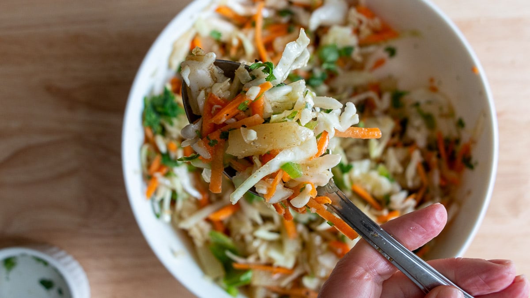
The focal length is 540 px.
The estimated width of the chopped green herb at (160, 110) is 23 mm.
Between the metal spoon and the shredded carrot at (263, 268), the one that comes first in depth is the metal spoon.
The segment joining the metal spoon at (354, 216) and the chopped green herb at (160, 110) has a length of 154 mm.
